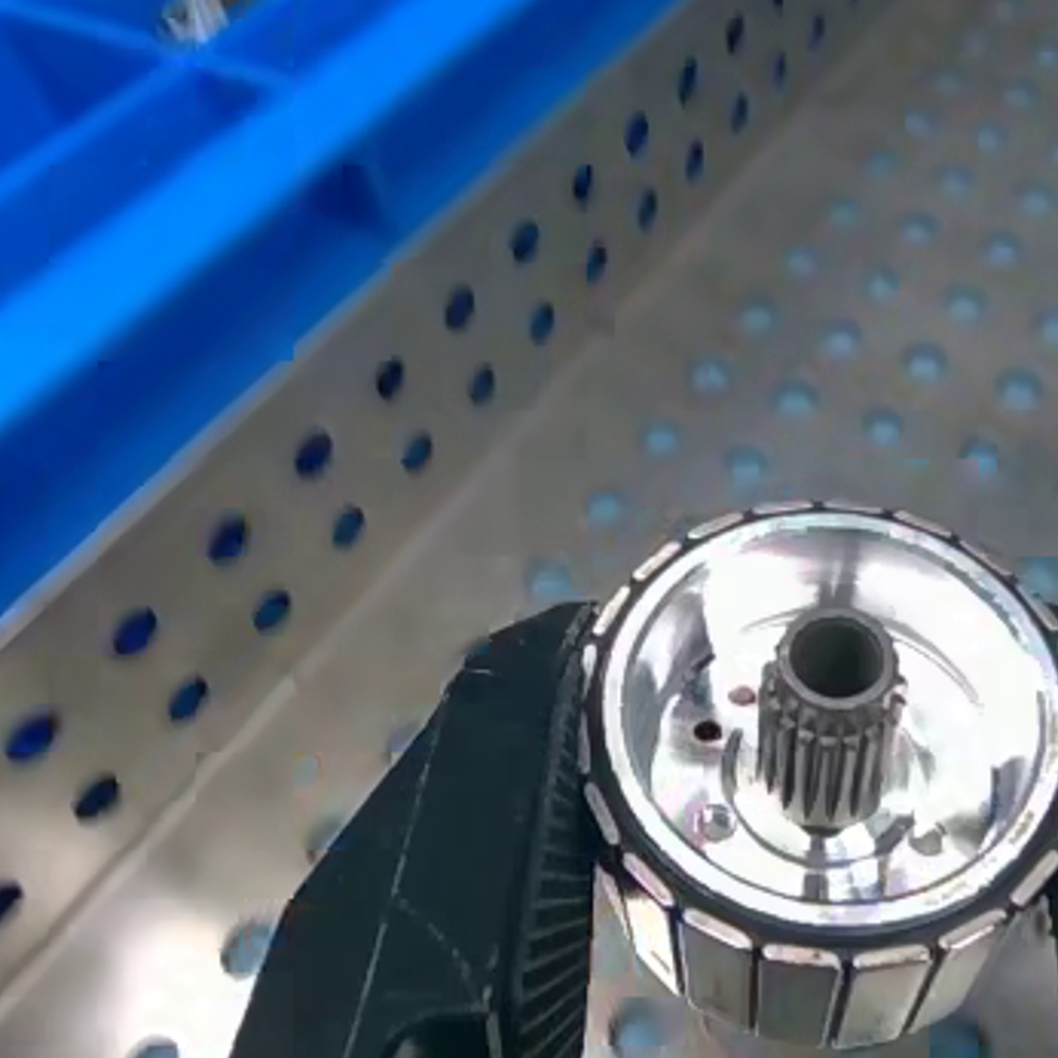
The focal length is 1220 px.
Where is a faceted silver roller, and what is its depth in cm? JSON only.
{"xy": [839, 723], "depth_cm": 7.9}
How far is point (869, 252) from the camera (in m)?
0.252
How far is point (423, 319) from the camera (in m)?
0.191
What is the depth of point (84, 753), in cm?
16.3
